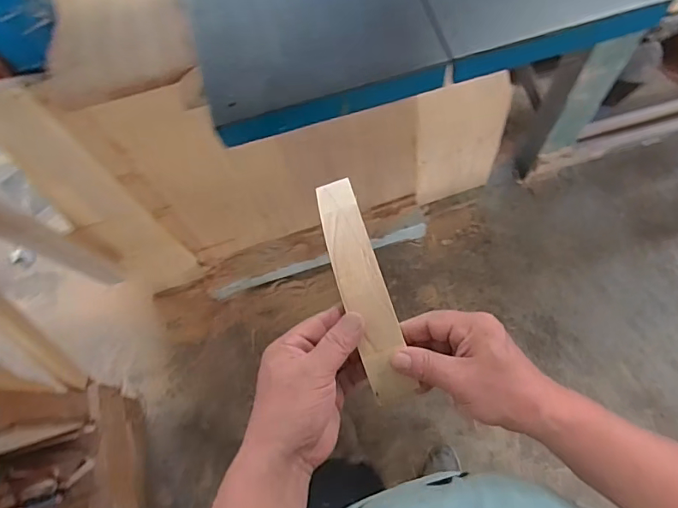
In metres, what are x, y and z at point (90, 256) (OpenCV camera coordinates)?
(-0.551, 0.004, 1.144)

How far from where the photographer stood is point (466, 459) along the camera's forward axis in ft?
4.145

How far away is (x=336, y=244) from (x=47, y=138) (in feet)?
2.263

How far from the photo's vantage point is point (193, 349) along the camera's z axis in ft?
4.586

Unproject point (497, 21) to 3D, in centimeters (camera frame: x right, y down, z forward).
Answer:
(22.9, -33.3, 67.7)

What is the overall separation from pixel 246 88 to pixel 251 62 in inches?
1.65

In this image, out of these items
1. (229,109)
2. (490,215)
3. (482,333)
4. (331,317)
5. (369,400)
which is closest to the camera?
(482,333)

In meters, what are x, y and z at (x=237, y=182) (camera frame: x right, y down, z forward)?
(-0.221, -0.159, 1.102)

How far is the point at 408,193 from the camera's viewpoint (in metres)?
1.410

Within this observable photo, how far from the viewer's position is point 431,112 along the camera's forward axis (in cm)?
112.4

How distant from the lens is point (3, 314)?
1023 mm

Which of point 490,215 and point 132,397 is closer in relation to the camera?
point 132,397

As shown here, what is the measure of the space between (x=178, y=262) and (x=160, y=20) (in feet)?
2.591

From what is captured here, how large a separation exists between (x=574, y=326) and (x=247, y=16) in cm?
118.1

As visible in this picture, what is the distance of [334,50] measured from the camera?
665mm

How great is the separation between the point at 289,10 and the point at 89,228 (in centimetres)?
70.7

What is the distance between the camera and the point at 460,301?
1.410 meters

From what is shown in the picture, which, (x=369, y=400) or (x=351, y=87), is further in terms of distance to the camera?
(x=369, y=400)

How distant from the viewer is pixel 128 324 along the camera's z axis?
143.2cm

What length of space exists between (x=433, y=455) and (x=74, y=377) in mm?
876

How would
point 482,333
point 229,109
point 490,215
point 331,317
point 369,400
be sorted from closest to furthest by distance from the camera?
point 482,333 < point 331,317 < point 229,109 < point 369,400 < point 490,215

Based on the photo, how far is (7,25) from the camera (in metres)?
0.747

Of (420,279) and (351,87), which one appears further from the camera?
(420,279)
